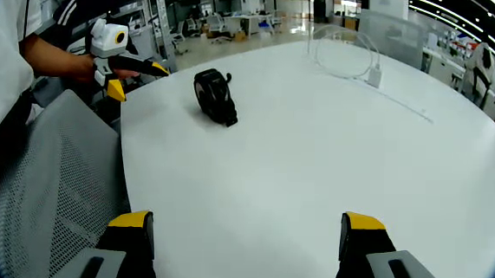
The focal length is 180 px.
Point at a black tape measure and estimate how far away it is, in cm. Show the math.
Position in the image: (209, 84)
Opposite edges: (211, 69), (218, 122)
Size in the image = sqrt((218 - 211)**2 + (122 - 69)**2) = 53 px
Actual size ~ 9.6 cm
Distance = focal length * actual size / size in the image = 180 * 9.6 / 53 = 32.6 cm
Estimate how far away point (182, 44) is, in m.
4.208
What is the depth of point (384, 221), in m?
0.147
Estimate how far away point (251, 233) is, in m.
0.166
